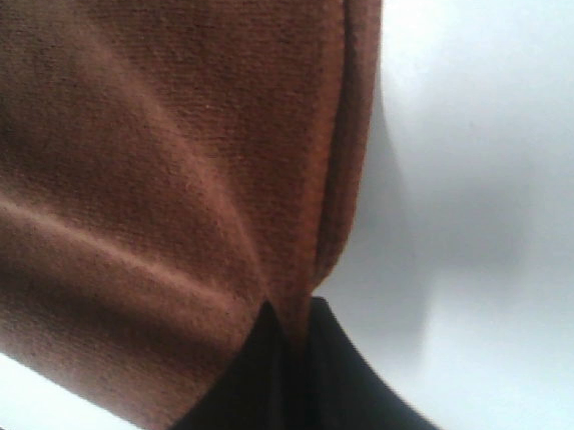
> camera to the surface at (10, 172) distance pls
(in millimeters) Answer in a sentence.
The surface at (10, 172) appears at a camera distance of 173 millimeters.
> hey which is further back, the surface at (105, 331) or the surface at (461, 178)
Answer in a sentence.
Between the surface at (105, 331) and the surface at (461, 178), the more distant from the lens is the surface at (105, 331).
> I want to know how far the surface at (112, 68) is from the camera. (in millimeters) Answer in a sentence.
The photo places the surface at (112, 68) at a depth of 144 millimeters.
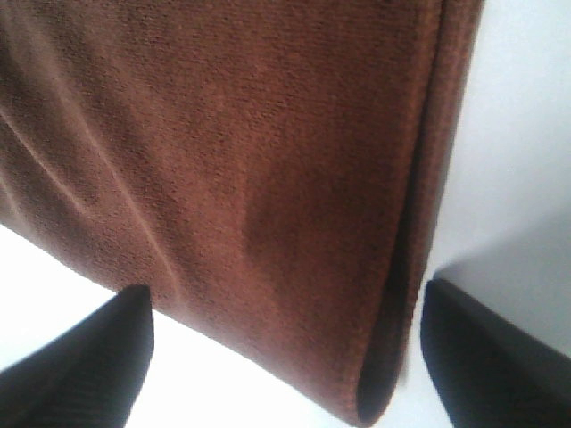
> camera to the surface at (431, 308) distance pls
(in millimeters) Answer in a sentence.
The surface at (431, 308) appears at a camera distance of 114 millimeters.
> hey which is further back, the surface at (42, 35) or the surface at (394, 343)
Answer in a sentence.
Between the surface at (42, 35) and the surface at (394, 343), the more distant from the lens is the surface at (42, 35).
> I want to know how far the surface at (355, 77) is from the camera. (in millimeters) Answer in a sentence.
The photo places the surface at (355, 77) at a depth of 112 millimeters.
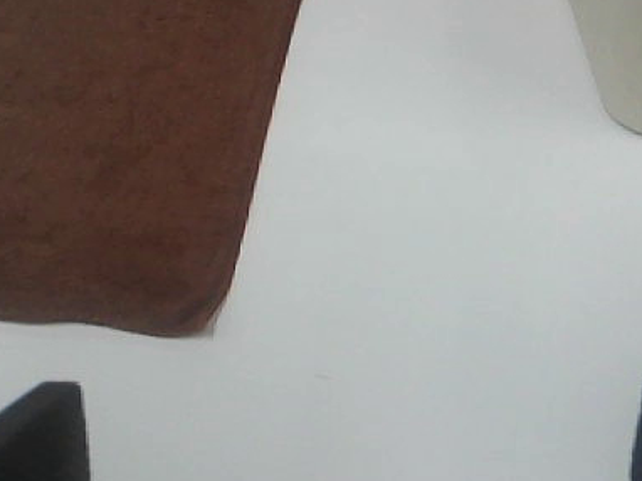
> camera to the surface at (2, 118) distance pls
(in millimeters) Answer in a sentence.
The surface at (2, 118) appears at a camera distance of 491 millimeters.
> hey which is further back, the surface at (153, 93) or the surface at (195, 439)
Answer in a sentence.
Between the surface at (153, 93) and the surface at (195, 439), the more distant from the lens is the surface at (153, 93).
> I want to know how far the surface at (636, 51) is from the camera. (in millimeters) Answer in a sentence.
The photo places the surface at (636, 51) at a depth of 421 millimeters.
